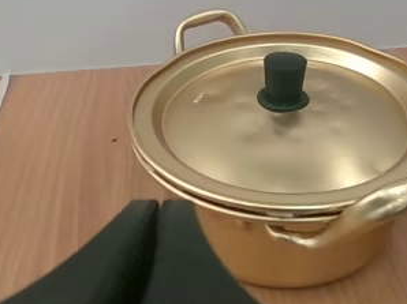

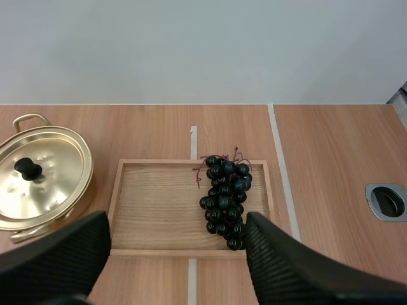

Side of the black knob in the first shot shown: right.
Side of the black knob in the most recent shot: left.
